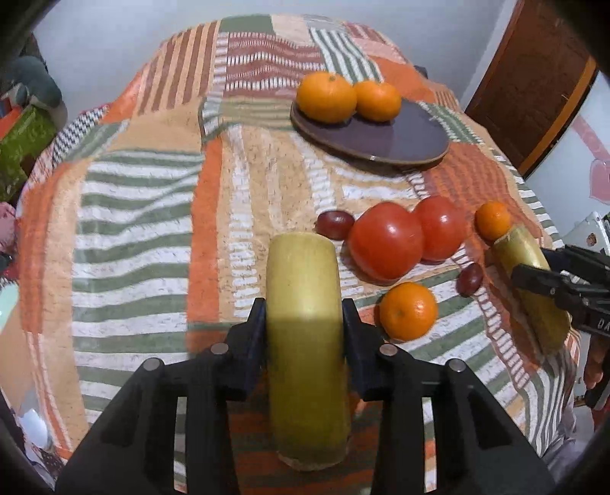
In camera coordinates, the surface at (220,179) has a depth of 18.6 cm.
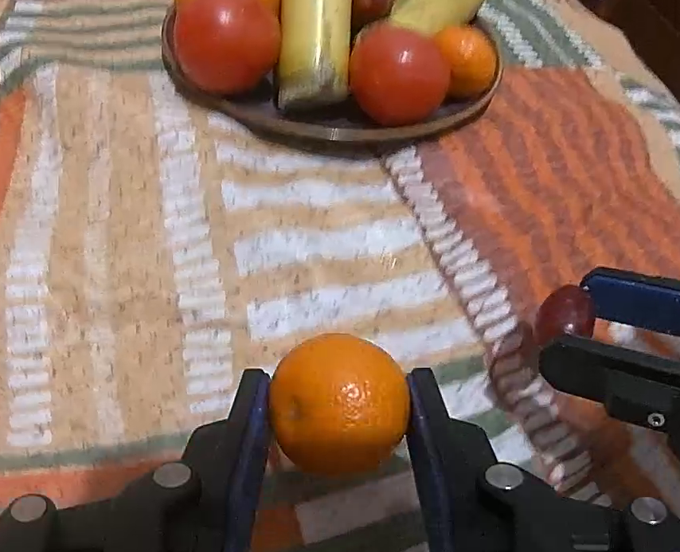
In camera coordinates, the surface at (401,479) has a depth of 14.0 cm.
